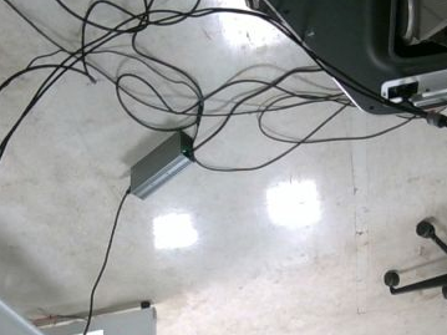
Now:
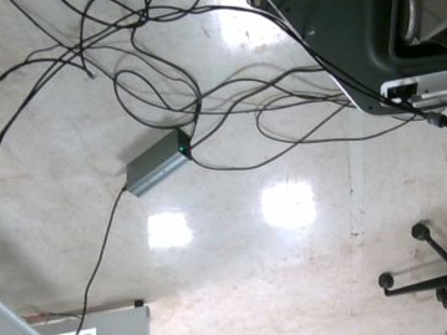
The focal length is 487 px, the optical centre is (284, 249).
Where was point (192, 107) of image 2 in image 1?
[194, 109]
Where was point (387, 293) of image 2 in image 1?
[393, 291]
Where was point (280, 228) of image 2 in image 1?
[285, 228]
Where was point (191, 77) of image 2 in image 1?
[192, 80]
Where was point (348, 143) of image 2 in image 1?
[350, 142]
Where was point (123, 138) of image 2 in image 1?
[127, 141]
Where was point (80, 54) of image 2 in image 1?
[82, 59]
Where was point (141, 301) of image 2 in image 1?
[147, 303]
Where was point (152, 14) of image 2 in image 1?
[152, 18]
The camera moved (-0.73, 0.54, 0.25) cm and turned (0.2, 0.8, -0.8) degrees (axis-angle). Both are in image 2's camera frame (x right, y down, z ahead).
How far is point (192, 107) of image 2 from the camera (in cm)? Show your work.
Match in image 1: (194, 109)
Lens distortion: small
With the camera's turn undone = (194, 109) rotated by (-0.2, -0.8, 0.8) degrees = (189, 109)
Parallax in x = 189 - 192 = -3 px, too small to triangulate
Depth ≈ 128.1 cm
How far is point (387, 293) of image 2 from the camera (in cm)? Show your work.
Match in image 1: (393, 291)
Lens distortion: small
With the camera's turn undone = (393, 291) rotated by (-0.2, -0.8, 0.8) degrees = (385, 294)
Parallax in x = 385 - 387 = -2 px, too small to triangulate
Depth ≈ 215.8 cm
